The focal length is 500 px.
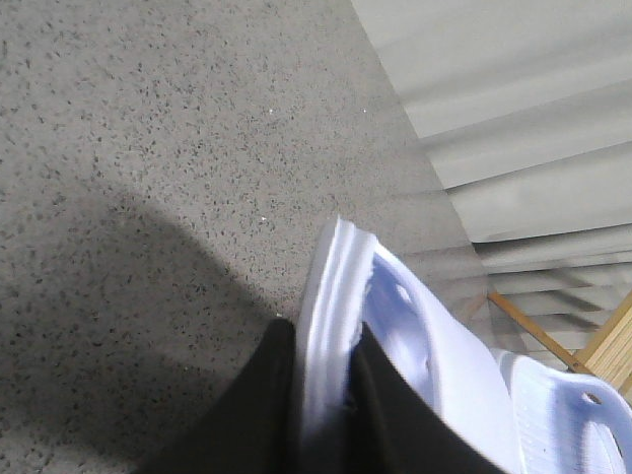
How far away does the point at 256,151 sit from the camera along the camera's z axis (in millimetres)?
320

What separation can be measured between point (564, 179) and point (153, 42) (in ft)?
2.19

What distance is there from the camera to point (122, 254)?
0.715ft

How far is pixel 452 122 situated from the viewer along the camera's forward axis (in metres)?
0.65

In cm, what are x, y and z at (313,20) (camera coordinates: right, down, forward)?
(-0.2, -18.8, 42.8)

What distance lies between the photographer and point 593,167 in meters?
0.72

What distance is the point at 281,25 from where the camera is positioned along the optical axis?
0.38 m

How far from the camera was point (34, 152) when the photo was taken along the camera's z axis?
0.19 meters

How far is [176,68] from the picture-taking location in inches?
10.37

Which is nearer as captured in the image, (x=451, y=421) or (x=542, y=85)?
(x=451, y=421)

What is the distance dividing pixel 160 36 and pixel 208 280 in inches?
5.07

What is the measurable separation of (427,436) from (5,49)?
196 millimetres

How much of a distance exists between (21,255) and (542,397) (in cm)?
25.7

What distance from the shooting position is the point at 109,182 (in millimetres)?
216

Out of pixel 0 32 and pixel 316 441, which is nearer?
pixel 316 441

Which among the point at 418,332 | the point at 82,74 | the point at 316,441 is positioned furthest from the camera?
the point at 82,74

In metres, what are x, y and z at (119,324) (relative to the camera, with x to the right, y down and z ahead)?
(-0.082, 0.036, 0.212)

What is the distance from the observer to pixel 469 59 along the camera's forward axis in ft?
1.90

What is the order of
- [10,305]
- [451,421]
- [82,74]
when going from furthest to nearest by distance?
1. [82,74]
2. [10,305]
3. [451,421]

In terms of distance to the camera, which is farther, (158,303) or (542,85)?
(542,85)

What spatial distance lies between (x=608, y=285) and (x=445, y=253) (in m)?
0.50

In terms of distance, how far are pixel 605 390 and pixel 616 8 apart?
1.386 ft

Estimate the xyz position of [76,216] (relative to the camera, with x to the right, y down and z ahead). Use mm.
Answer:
(-95, -8, 201)
